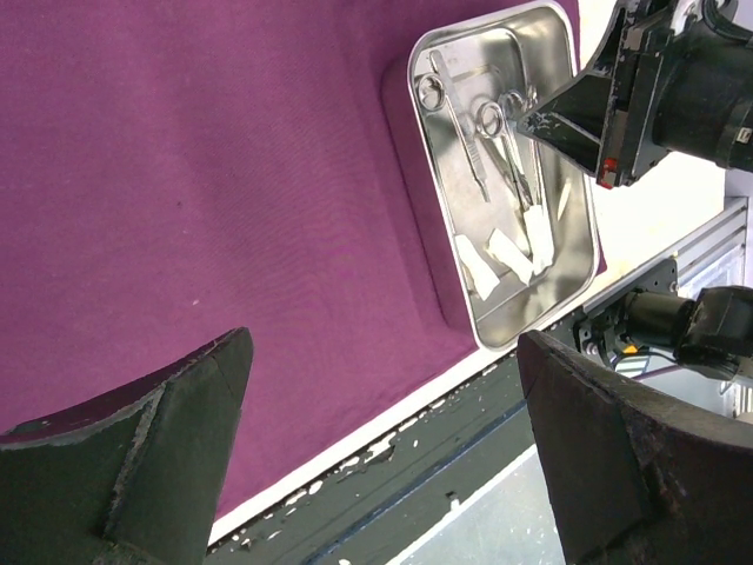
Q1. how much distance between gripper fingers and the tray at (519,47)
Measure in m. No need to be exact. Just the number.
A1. 0.33

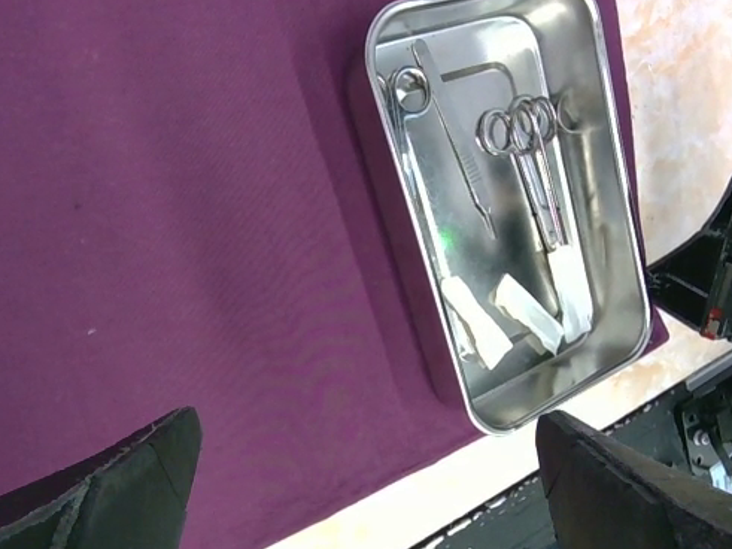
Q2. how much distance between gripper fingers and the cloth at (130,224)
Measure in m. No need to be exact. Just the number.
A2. 0.19

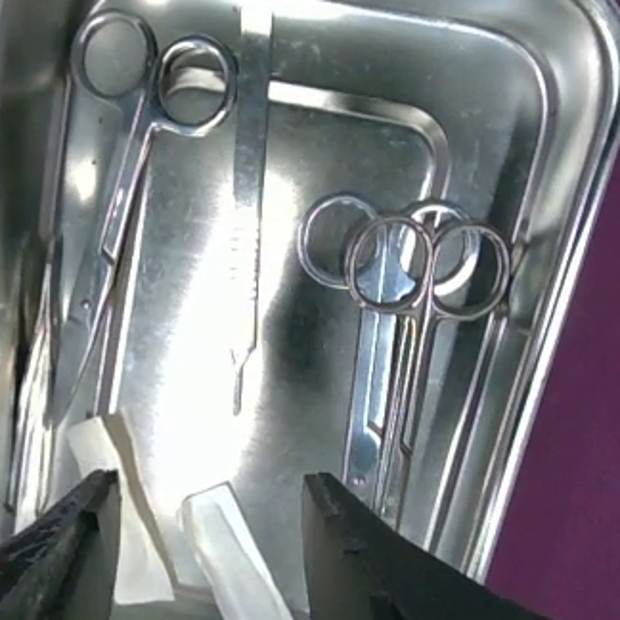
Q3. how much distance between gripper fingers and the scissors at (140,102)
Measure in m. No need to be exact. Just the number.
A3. 0.13

